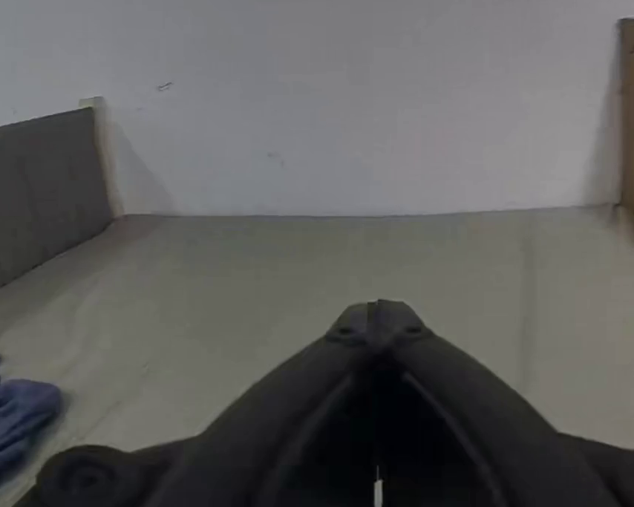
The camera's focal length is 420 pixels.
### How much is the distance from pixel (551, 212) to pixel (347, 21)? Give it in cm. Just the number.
71.9

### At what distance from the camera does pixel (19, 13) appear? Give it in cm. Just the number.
113.8

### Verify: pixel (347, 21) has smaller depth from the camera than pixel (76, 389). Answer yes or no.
no

